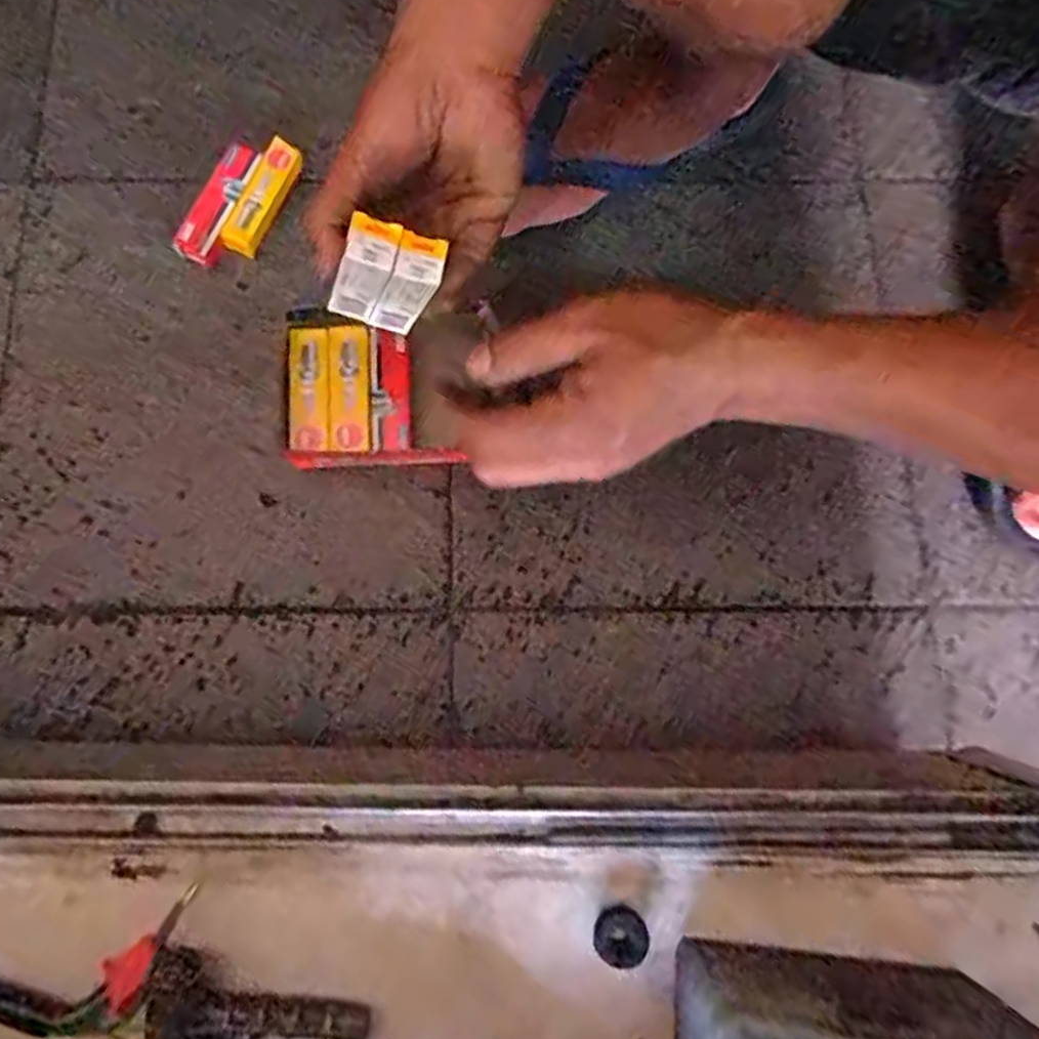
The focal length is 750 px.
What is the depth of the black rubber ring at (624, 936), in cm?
29.4
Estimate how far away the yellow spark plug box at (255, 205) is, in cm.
52.5
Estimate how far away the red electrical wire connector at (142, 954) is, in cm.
28.8
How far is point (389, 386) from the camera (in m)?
0.478
